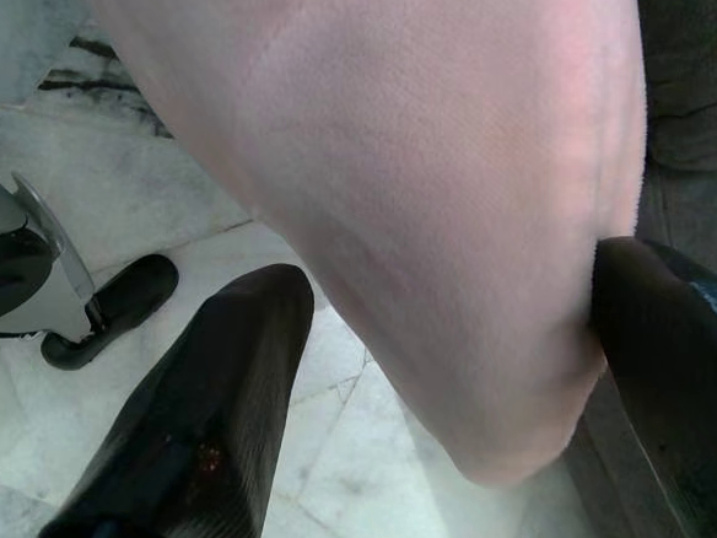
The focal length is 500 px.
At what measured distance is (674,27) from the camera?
0.271m

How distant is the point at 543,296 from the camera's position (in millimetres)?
80

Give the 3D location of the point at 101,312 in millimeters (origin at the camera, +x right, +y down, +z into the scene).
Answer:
(-304, 51, 587)

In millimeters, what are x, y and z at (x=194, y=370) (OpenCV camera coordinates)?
(-21, 13, 63)

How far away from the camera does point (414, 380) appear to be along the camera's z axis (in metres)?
0.101

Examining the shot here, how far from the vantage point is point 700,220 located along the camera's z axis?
35.4 cm

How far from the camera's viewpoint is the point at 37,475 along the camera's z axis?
60.7cm

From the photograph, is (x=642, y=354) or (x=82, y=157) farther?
(x=82, y=157)

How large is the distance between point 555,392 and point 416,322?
3.0 centimetres

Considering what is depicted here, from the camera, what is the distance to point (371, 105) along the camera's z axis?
0.072m

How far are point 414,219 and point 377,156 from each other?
1.1 cm

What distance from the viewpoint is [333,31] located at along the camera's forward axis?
2.77 inches

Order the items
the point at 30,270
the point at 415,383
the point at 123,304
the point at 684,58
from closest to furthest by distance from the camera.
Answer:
the point at 415,383 → the point at 684,58 → the point at 30,270 → the point at 123,304

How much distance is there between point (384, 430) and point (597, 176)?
0.643m

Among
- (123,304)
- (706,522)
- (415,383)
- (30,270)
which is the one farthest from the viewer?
(123,304)

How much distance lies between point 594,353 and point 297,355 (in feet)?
0.177

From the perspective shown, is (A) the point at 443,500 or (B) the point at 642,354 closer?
(B) the point at 642,354

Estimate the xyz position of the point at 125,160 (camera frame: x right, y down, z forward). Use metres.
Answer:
(-0.317, -0.149, 0.674)

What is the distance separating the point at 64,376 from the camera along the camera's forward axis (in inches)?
24.67

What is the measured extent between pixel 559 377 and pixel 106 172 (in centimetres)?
70.5

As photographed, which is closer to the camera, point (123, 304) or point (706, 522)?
point (706, 522)

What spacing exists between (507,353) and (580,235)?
0.075ft

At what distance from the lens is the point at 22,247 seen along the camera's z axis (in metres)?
0.319
